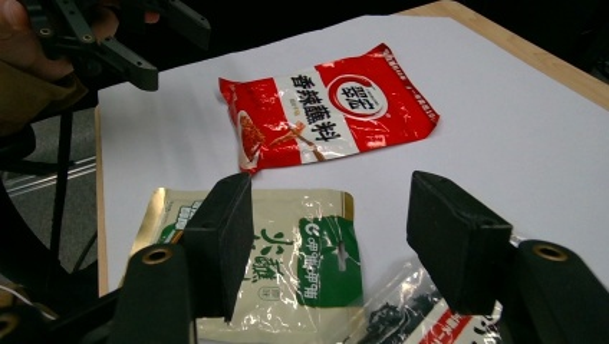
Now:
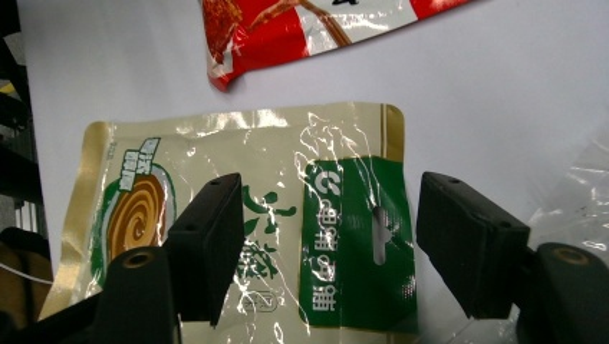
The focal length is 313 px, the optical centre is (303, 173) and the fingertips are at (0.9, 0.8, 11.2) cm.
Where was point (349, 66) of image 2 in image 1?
[323, 172]
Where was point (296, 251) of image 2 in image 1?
[294, 264]
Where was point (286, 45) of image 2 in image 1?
[289, 156]
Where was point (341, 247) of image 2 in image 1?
[320, 263]
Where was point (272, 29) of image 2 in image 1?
[282, 147]
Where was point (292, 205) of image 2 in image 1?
[292, 239]
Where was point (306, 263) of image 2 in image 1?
[300, 271]
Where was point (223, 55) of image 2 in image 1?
[253, 157]
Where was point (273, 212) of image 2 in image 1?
[281, 243]
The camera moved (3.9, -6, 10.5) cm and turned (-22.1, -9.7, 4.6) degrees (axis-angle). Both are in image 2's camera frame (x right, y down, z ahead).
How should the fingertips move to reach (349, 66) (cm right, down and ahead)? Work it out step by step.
In image 1: (323, 172)
Lens distortion: small, but the parallax is too slight for a reliable depth
Depth ≈ 16.4 cm
Right of the camera = (x - centre x) × depth / focal length = (349 - 303) × 16.4 / 313 = 2.4 cm
Down from the camera = (y - centre y) × depth / focal length = (66 - 173) × 16.4 / 313 = -5.6 cm
From the fingertips = (right, down, depth) - fingertips = (2.4, -5.6, 16.4) - (0.9, 0.8, 11.2) = (1.5, -6.4, 5.2) cm
Between the fingers? no
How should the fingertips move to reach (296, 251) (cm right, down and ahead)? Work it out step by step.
In image 1: (294, 264)
Lens distortion: small
With the camera's turn undone = (294, 264) rotated by (22.1, 9.7, -4.6) degrees = (350, 139)
Parallax in y = 139 - 251 = -112 px
Pixels from centre = 139 - 173 = -34 px
Depth = (focal length × move down - pixels from centre × move ahead) / parallax = (313 × (-6) - (-34) × 10.5) / (-112) = (-1878 - (-357)) / (-112) = -1521 / (-112) = 13.6 cm
Right of the camera = (x - centre x) × depth / focal length = (296 - 303) × 13.6 / 313 = -0.3 cm
Down from the camera = (y - centre y) × depth / focal length = (251 - 173) × 13.6 / 313 = 3.4 cm
From the fingertips = (right, down, depth) - fingertips = (-0.3, 3.4, 13.6) - (0.9, 0.8, 11.2) = (-1.2, 2.6, 2.4) cm
Between the fingers? no
